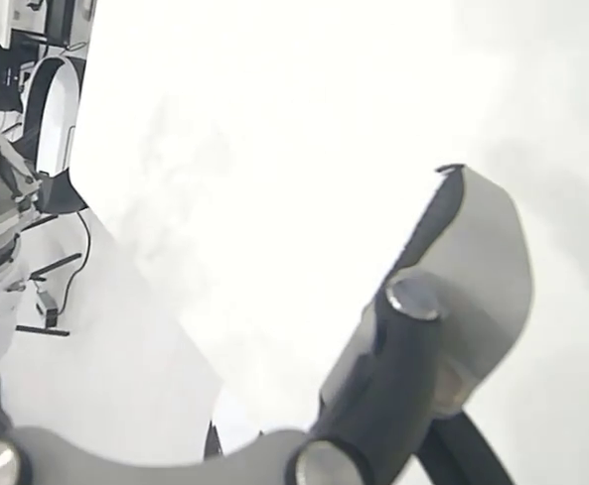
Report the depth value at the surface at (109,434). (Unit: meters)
2.295 meters.
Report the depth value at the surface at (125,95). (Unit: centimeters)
Close to 48.3 centimeters.
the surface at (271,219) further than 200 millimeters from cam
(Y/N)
Y.
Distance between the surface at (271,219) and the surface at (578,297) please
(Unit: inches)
It's about 7.1 inches.
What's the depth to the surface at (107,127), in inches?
Around 20.6 inches.
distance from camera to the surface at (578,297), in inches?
It's roughly 9.4 inches from the lens.
